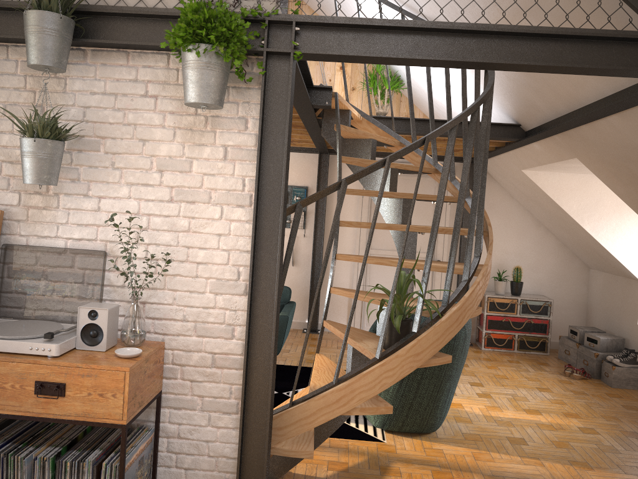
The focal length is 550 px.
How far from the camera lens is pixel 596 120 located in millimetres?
3662

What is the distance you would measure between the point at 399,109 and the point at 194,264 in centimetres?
514

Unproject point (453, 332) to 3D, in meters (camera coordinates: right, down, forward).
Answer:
(0.73, 0.63, 3.01)

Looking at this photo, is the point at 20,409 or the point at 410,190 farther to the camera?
the point at 410,190

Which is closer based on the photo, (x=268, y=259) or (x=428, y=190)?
(x=268, y=259)

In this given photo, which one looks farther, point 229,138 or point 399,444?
point 399,444

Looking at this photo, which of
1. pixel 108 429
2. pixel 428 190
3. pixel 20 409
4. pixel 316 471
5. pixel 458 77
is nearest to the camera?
pixel 20 409

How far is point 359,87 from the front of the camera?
7271 millimetres

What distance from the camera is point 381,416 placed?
4086 mm

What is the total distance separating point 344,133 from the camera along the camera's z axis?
13.4 feet

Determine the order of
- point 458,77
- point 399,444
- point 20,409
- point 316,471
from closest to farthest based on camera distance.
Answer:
point 20,409 < point 316,471 < point 399,444 < point 458,77

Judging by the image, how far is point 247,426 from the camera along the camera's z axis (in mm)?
2612

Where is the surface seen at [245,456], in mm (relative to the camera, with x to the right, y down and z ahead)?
(-347, 1136, 2614)

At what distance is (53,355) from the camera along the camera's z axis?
2.27m

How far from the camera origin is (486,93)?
10.7 ft

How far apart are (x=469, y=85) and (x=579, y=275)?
138 inches

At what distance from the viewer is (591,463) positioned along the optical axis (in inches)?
151

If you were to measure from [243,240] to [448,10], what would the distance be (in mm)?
2581

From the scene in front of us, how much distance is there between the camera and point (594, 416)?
477cm

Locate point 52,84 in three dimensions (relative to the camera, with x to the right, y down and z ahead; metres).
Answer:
(-1.30, -0.64, 2.68)

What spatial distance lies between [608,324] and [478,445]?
3464 mm

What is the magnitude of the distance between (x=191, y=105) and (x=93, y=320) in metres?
1.04

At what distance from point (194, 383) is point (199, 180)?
3.20 feet
